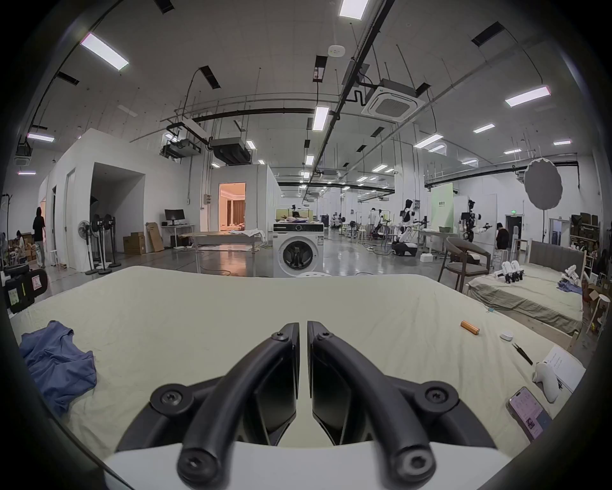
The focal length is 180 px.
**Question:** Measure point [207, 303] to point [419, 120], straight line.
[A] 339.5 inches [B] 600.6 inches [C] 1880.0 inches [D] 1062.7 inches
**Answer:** [A] 339.5 inches

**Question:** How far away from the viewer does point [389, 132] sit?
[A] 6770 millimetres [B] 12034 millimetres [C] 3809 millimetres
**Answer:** [A] 6770 millimetres

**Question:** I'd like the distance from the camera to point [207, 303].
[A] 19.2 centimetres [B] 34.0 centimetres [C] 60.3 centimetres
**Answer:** [C] 60.3 centimetres

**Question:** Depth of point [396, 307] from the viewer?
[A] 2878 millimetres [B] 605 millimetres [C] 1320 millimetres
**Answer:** [B] 605 millimetres

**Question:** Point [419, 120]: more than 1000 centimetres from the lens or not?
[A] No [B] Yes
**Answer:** [A] No

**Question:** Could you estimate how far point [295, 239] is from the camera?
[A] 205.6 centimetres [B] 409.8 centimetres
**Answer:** [A] 205.6 centimetres

